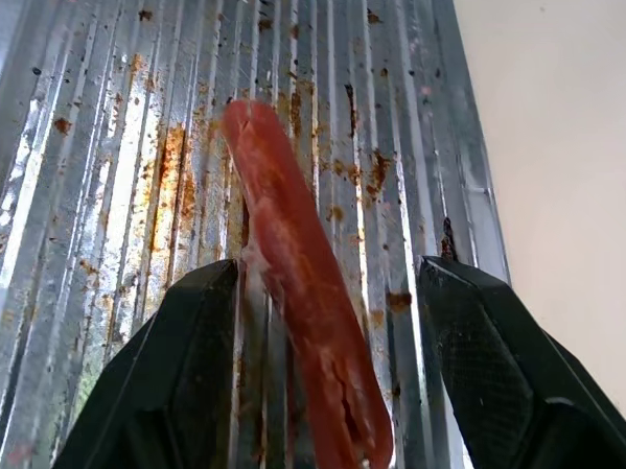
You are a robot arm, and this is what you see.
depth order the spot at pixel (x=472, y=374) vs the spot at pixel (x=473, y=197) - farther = The spot at pixel (x=473, y=197).
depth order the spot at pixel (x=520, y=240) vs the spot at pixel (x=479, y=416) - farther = The spot at pixel (x=520, y=240).
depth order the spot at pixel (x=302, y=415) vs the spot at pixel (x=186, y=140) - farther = The spot at pixel (x=186, y=140).
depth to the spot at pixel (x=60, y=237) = 10.5 cm.
